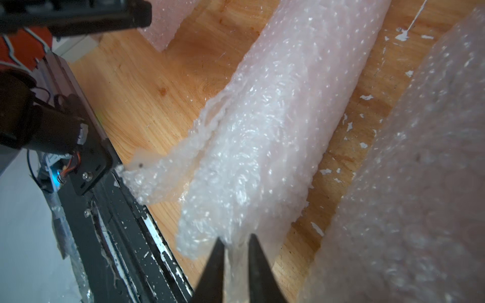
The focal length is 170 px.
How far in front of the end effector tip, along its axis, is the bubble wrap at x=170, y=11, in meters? That'd be 0.316 meters.
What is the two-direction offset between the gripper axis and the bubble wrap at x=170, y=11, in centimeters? It's 12.5 centimeters to the left and 15.7 centimeters up in the gripper's frame.
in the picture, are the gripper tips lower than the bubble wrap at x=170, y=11 Yes.
